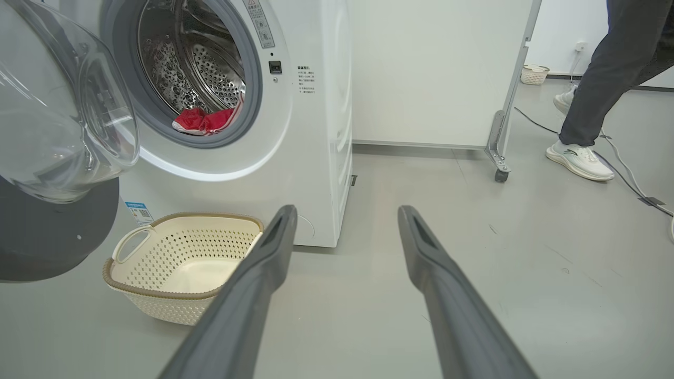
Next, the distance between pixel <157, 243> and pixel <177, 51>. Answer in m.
0.450 m
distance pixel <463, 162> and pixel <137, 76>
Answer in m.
1.067 m
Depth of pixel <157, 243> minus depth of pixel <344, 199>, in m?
-0.163 m
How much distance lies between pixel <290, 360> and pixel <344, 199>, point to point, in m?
0.413 m
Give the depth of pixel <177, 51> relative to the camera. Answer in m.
0.602 m
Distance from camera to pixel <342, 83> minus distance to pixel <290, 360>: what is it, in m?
0.139 m
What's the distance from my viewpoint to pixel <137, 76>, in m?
0.524 m
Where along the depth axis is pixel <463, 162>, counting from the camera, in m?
1.046 m
